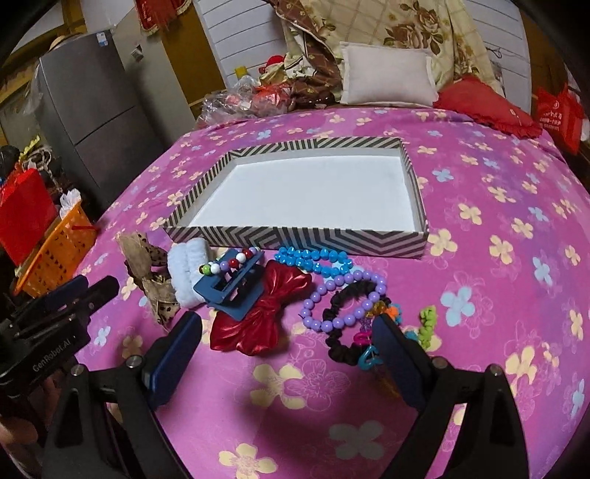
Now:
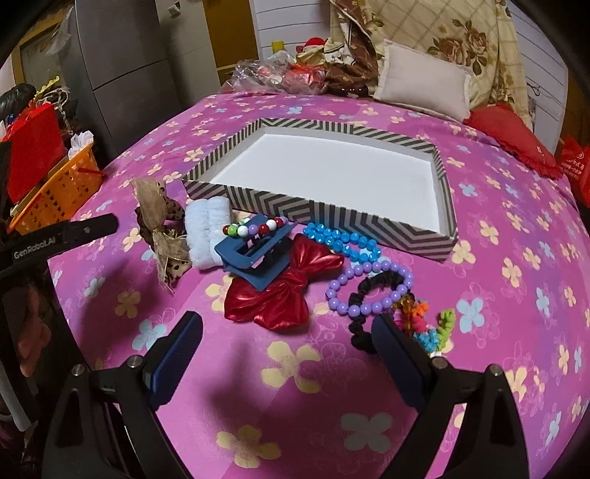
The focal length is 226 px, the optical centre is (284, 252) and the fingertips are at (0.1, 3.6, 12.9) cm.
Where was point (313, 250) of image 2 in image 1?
[284, 273]
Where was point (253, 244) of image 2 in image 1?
[231, 277]
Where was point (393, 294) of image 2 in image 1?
[365, 304]
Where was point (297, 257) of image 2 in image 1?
[269, 283]
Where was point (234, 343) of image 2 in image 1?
[223, 371]
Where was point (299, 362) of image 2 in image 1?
[283, 382]
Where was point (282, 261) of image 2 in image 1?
[256, 289]
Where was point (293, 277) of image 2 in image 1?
[265, 304]
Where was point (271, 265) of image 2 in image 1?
[246, 295]
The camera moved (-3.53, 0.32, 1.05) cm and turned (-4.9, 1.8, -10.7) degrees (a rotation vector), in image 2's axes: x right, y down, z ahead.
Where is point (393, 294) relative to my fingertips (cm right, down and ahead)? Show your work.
In image 1: (365, 304)
Lens distortion: too large to triangulate
Estimated depth ≈ 16.1 cm
Right of the camera ≈ 8.6 cm
Down from the camera ≈ 3.4 cm
From the fingertips = (right, down, depth) - fingertips = (8.6, 3.4, 16.1) - (0.1, 3.6, 12.9) = (8.5, -0.2, 3.2) cm
Between the fingers? no
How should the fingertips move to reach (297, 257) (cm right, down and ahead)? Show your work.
In image 1: (269, 283)
Lens distortion: small
Corrected for the turn = (269, 283) rotated by (4.9, -1.8, 10.7) degrees = (258, 260)
Disparity in x = 258 - 297 = -39 px
Pixels from centre = 258 - 284 = -26 px
Depth = (focal length * move right - pixels from centre * move ahead) / disparity = (226 * (-3.53) - (-26) * 1.05) / (-39) = (-797.78 - (-27.3)) / (-39) = -770.48 / (-39) = 19.8 cm
Right of the camera = (x - centre x) * depth / focal length = (297 - 284) * 19.8 / 226 = 1.1 cm
Down from the camera = (y - centre y) * depth / focal length = (257 - 252) * 19.8 / 226 = 0.4 cm
From the fingertips = (right, down, depth) - fingertips = (1.1, 0.4, 19.8) - (0.1, 3.6, 12.9) = (1.0, -3.2, 6.9) cm
Between the fingers? no
